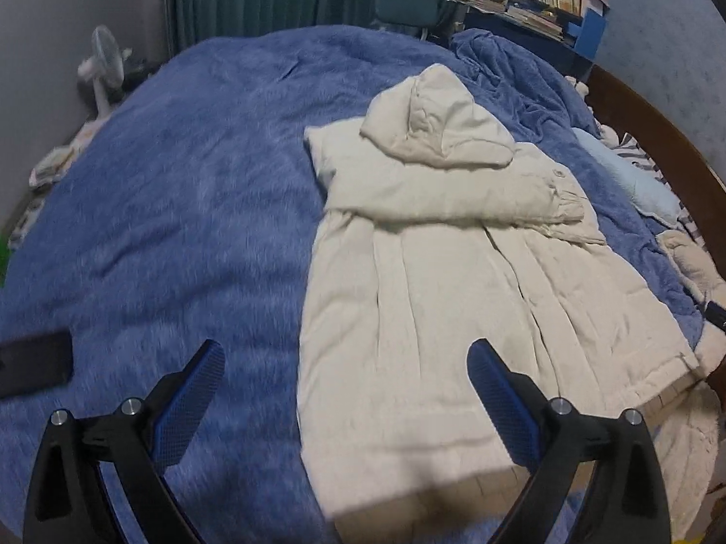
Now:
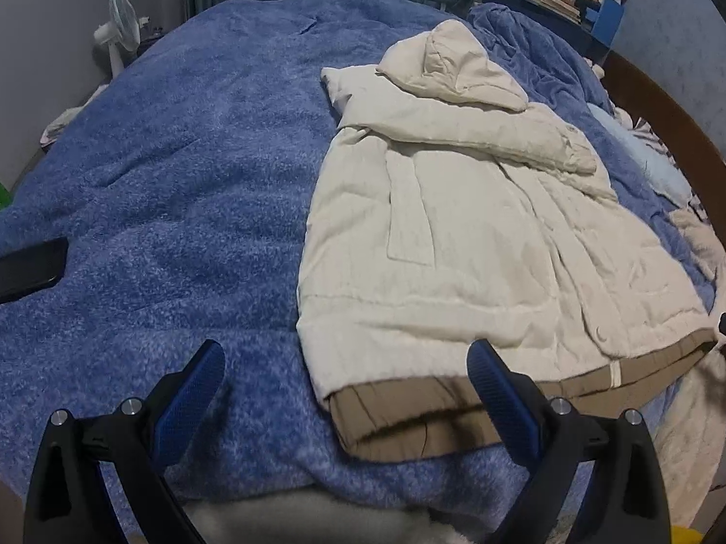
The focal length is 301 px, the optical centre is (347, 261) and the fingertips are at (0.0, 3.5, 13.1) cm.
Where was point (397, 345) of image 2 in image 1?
[385, 466]
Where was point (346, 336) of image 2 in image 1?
[342, 464]
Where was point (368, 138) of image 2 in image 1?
[355, 222]
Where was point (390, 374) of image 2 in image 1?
[380, 497]
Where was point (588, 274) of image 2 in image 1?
[569, 351]
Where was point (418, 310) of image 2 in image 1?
[404, 428]
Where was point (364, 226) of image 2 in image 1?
[353, 338]
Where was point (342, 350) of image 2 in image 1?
[340, 478]
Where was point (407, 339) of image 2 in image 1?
[394, 458]
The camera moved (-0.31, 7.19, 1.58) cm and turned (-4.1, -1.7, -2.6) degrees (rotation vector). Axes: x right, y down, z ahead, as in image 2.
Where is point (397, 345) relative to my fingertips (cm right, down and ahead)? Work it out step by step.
Match in image 1: (385, 466)
Lens distortion: too large to triangulate
Depth ≈ 15.8 cm
Right of the camera ≈ 2.7 cm
Down from the camera ≈ 4.6 cm
Offset = (right, down, depth) - fingertips = (2.7, 4.6, 15.8) - (0.0, 3.5, 13.1) = (2.7, 1.1, 2.7) cm
Between the fingers? no
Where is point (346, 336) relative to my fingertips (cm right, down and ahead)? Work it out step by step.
Match in image 1: (342, 464)
Lens distortion: too large to triangulate
Depth ≈ 15.7 cm
Right of the camera = (x - centre x) * depth / focal length = (346 - 347) * 15.7 / 301 = -0.1 cm
Down from the camera = (y - centre y) * depth / focal length = (336 - 261) * 15.7 / 301 = 3.9 cm
Offset = (right, down, depth) - fingertips = (-0.1, 3.9, 15.7) - (0.0, 3.5, 13.1) = (-0.1, 0.4, 2.6) cm
Between the fingers? no
